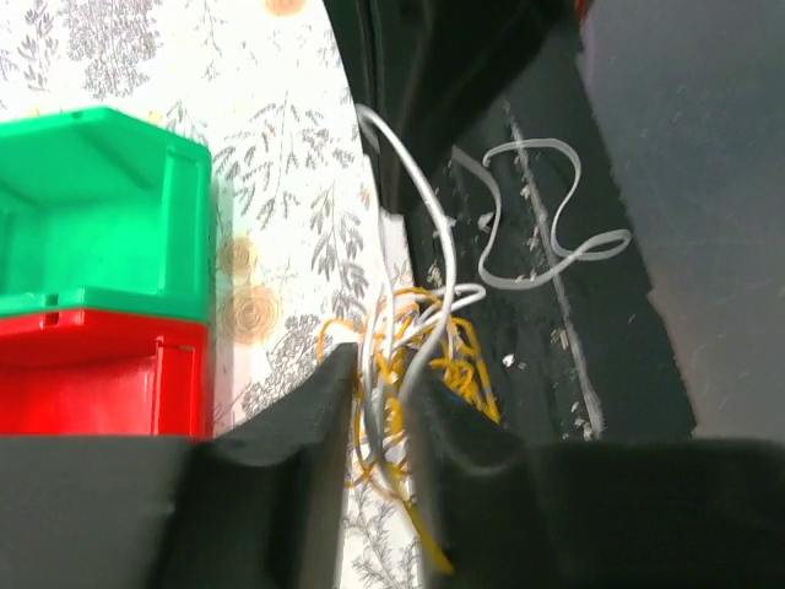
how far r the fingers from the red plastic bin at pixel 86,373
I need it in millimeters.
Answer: 253 millimeters
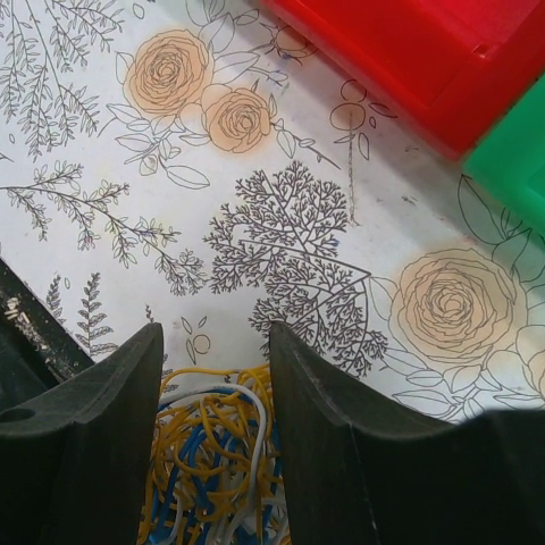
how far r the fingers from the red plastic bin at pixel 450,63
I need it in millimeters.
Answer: 104 millimeters
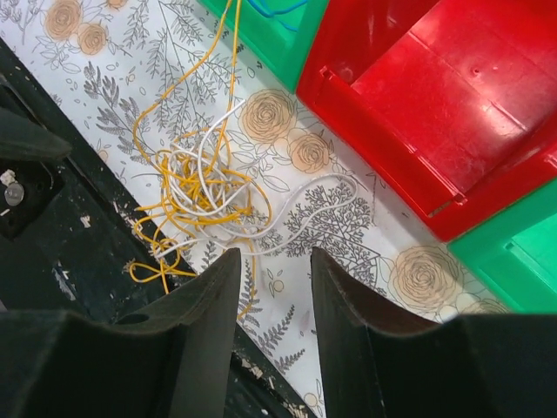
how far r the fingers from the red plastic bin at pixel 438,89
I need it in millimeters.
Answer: 150 millimeters
